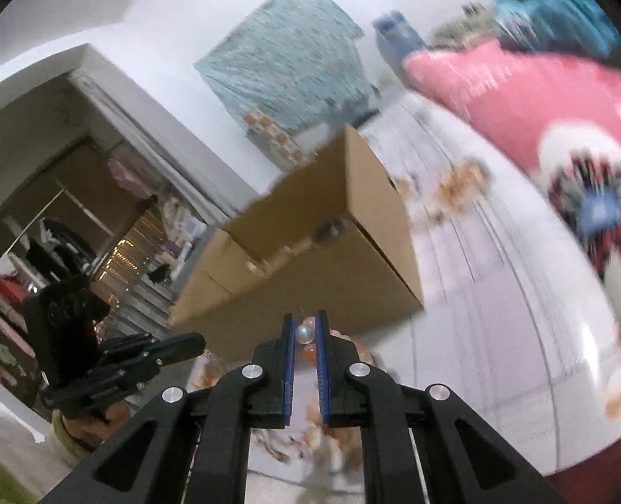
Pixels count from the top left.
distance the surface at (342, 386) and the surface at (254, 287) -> 13.9 cm
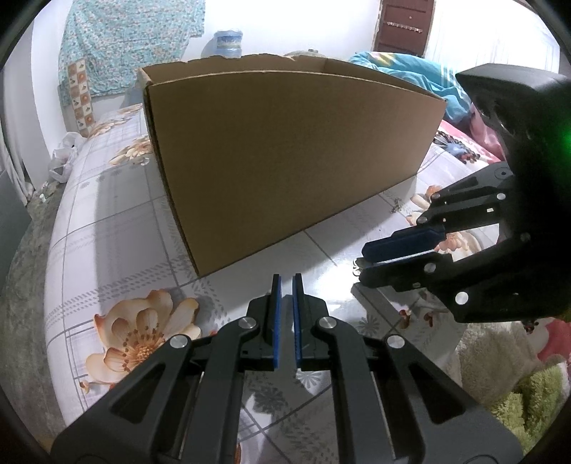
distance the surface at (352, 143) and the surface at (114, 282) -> 18.2 cm
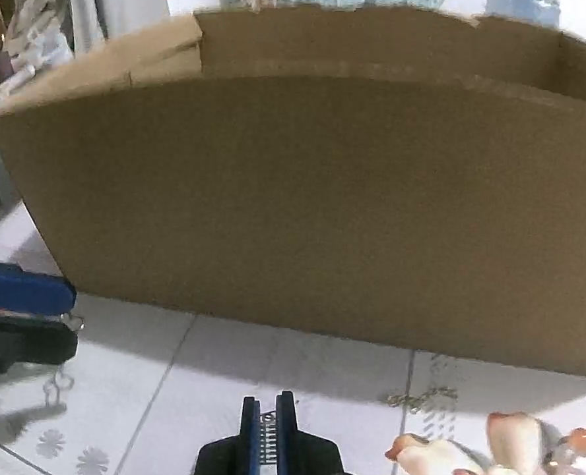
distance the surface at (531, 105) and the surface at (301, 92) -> 5.8 cm
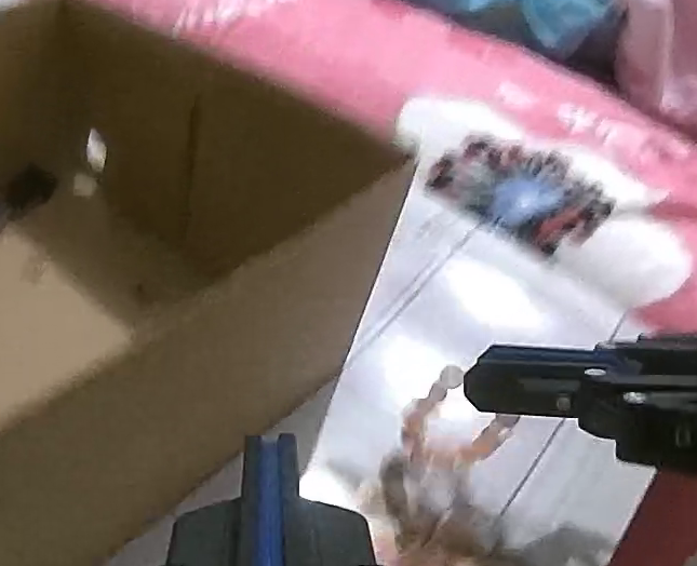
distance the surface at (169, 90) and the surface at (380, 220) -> 12.7 cm
